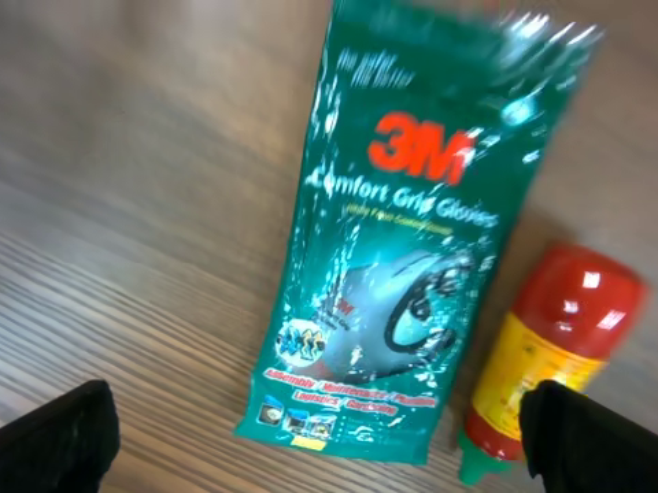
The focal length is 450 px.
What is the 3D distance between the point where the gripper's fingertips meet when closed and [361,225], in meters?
0.177

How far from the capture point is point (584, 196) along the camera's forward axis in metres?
0.284

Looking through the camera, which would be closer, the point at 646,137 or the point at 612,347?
the point at 612,347

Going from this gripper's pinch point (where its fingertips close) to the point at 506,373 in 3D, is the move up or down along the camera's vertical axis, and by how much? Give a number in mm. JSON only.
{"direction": "down", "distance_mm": 42}

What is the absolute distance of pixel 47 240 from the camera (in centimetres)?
27.5

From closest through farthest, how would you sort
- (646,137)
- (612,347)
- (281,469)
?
(612,347), (646,137), (281,469)

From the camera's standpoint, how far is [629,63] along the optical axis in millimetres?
264

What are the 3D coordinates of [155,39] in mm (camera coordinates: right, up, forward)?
(-98, 117, 249)

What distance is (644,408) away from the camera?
0.329m

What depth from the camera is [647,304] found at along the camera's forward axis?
30.7 centimetres

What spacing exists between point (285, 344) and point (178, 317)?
75 millimetres

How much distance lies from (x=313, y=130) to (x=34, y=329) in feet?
0.737

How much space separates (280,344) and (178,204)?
10.7 cm

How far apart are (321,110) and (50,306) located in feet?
0.706

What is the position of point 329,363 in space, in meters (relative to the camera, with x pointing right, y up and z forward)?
(0.000, -0.074, 0.283)

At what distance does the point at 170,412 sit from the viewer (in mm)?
311

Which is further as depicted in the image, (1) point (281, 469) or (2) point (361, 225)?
(1) point (281, 469)

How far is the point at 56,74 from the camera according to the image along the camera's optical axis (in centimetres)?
25.1

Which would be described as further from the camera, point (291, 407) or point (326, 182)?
point (291, 407)

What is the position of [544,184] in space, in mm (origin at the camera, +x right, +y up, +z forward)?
(136, 39, 280)

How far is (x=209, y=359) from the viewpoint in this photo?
301mm

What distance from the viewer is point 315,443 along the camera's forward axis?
0.982 ft

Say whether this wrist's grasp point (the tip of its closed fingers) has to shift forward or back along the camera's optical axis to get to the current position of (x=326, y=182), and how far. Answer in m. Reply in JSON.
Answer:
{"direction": "forward", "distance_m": 0.164}

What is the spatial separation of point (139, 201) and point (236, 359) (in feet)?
0.397

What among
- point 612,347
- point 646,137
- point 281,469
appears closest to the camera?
point 612,347

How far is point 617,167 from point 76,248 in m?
0.345

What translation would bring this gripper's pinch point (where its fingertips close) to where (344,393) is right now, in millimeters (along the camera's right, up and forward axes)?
(12, -62, 193)
